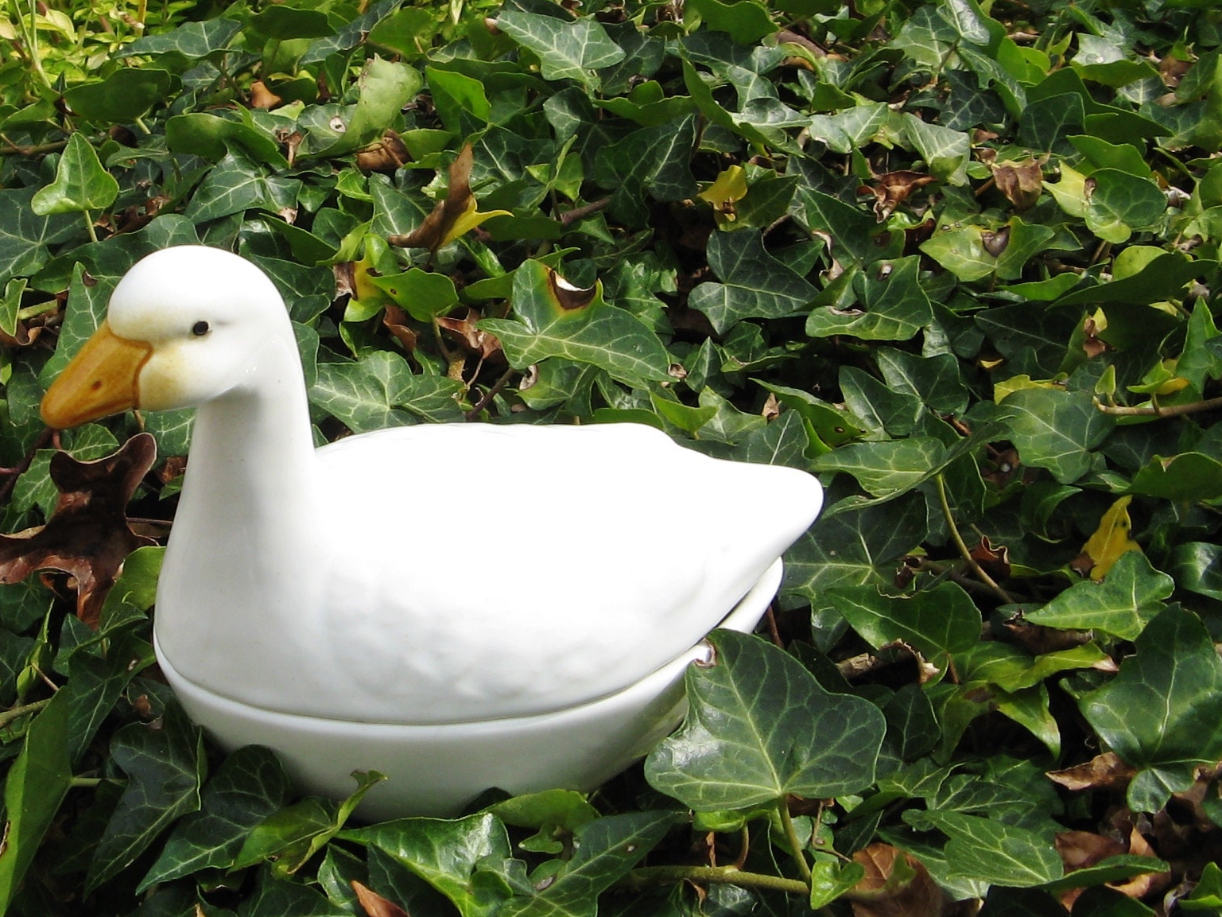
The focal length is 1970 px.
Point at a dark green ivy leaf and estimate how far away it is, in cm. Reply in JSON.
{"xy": [766, 733], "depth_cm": 61.3}
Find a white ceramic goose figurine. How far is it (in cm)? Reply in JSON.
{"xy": [420, 563], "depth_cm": 58.1}
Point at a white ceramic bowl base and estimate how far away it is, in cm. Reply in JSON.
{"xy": [475, 744], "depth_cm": 59.2}
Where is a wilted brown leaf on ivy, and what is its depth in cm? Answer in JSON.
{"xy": [71, 530], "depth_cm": 69.5}
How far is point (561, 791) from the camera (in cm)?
60.9
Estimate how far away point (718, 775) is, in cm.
60.3
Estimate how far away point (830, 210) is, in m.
0.805
